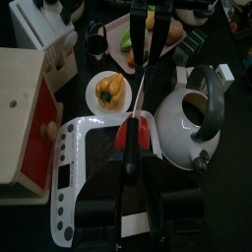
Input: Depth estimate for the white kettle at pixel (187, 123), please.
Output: ~9.7 inches
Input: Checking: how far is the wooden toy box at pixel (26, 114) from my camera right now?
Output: ~7.3 inches
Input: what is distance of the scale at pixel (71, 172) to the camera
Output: ~9.6 inches
